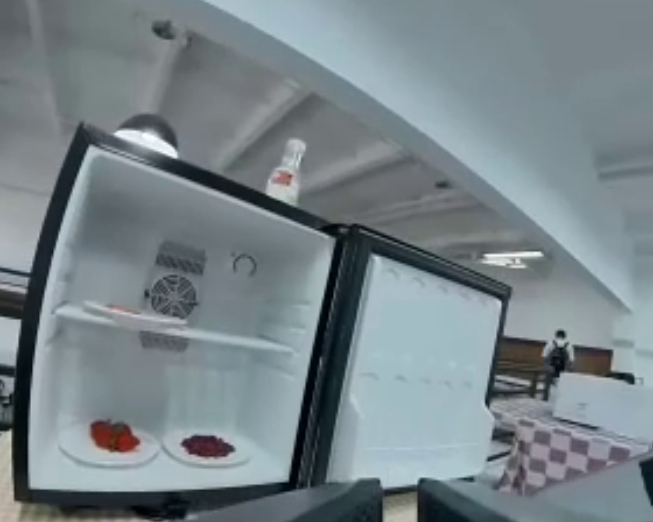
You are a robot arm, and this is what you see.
- Are the camera and the surface at (546, 236) separated by more than 600 cm? Write 1 for yes and 0 for no.
- 0
- Does the camera see the fridge at (197, 332) at a greater distance than the surface at (572, 185)? Write 1 for yes and 0 for no.
- 0
- please estimate depth for the surface at (227, 157)
Measure in centimeters. Answer in a sentence.
- The surface at (227, 157) sits 472 cm from the camera.
- Which one's nearer, the surface at (136, 392) or the surface at (579, 404)? Answer in a sentence.
- Looking at the surface at (136, 392) and the surface at (579, 404), the camera sits closer to the surface at (136, 392).
- Need depth of the surface at (588, 213) from the camera. Measure in centimeters. Answer in a sentence.
- The camera sees the surface at (588, 213) at a depth of 321 cm.
- How much distance separates the camera from the surface at (514, 339) in centimeters? Answer in a sentence.
- The surface at (514, 339) sits 506 cm from the camera.
- Length of the straight line joining the fridge at (197, 332) and the surface at (588, 213) in centimeters? Answer in a sentence.
- The straight-line distance between the fridge at (197, 332) and the surface at (588, 213) is 410 cm.
- What is the distance between the surface at (546, 236) and the surface at (572, 185), measured point to point in centimeters? Answer in a sentence.
- The actual distance between the surface at (546, 236) and the surface at (572, 185) is close to 78 cm.
